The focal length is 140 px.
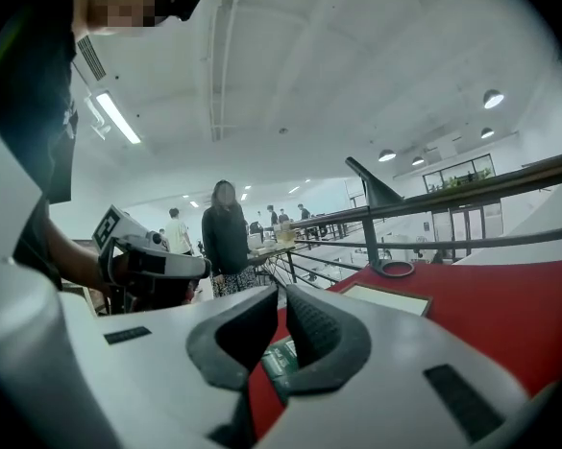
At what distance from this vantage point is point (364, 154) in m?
4.445

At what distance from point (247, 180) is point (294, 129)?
1.973 m

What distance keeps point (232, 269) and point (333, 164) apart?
435.5 cm

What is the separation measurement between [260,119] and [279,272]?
11.532 ft

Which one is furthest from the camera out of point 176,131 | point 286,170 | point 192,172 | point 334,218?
point 286,170

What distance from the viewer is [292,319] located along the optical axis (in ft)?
0.306

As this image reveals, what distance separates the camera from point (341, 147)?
13.446 ft

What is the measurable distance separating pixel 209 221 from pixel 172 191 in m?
3.096

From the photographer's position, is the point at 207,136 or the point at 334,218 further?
the point at 207,136

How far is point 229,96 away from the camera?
211.5 cm

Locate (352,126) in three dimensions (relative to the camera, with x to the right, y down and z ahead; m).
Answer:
(2.232, -3.024, 3.666)

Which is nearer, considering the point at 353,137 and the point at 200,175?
the point at 200,175

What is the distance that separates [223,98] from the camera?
6.534 ft

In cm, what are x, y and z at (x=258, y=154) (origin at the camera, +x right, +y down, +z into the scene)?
(-58.8, -185.7, 357.4)

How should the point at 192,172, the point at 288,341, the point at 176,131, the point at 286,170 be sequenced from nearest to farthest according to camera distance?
the point at 288,341 < the point at 176,131 < the point at 192,172 < the point at 286,170

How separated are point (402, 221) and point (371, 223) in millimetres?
5366

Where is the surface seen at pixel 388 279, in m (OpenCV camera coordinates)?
(0.401, 0.211, 0.457)

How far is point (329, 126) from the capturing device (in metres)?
3.658

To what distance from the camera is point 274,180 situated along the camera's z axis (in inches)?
155.02

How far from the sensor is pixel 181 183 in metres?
3.250

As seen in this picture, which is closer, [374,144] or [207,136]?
[207,136]

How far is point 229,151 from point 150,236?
12.637 ft

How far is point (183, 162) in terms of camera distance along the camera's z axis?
10.150 feet
